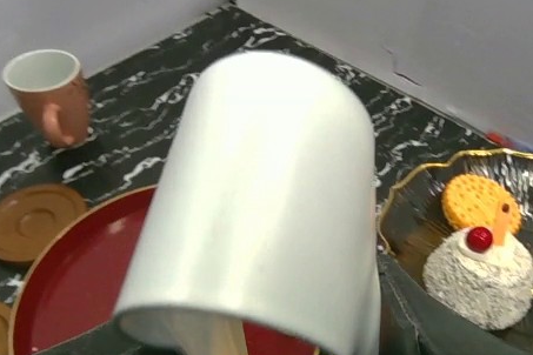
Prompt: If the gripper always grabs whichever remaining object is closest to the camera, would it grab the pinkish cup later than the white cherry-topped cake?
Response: yes

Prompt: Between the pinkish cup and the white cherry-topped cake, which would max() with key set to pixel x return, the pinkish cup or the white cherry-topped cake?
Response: the white cherry-topped cake

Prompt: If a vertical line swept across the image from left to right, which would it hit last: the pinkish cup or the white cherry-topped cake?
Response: the white cherry-topped cake

